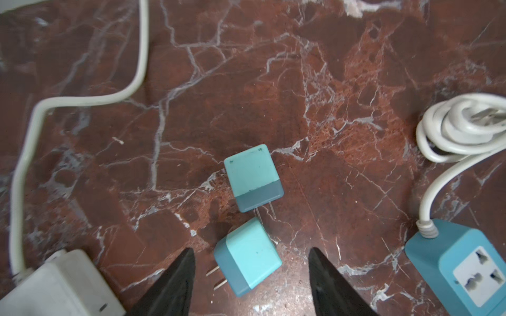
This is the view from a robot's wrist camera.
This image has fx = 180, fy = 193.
Only counting the approach direction, the blue power strip is forward of the fingertip plane by 0.03 meters.
I need to move sideways to line up with the blue power strip, and the move is 0.17 meters to the right.
